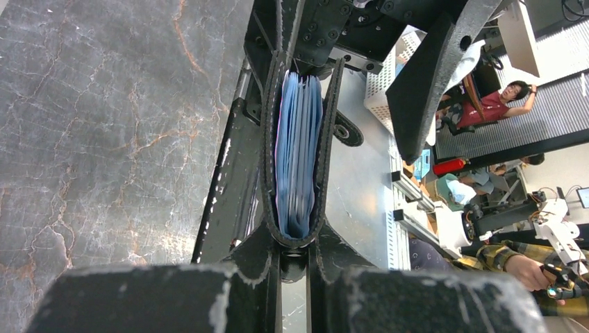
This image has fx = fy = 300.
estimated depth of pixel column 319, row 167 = 98 mm
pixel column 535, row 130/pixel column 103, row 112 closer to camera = Pixel column 103, row 112
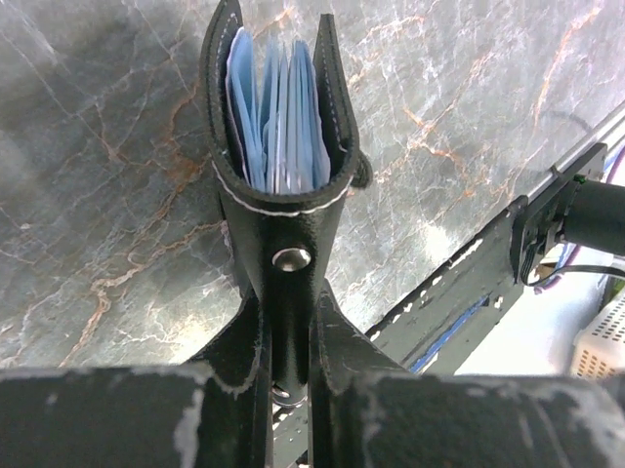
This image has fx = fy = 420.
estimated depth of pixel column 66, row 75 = 109 mm
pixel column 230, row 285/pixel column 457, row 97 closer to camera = Pixel column 230, row 285
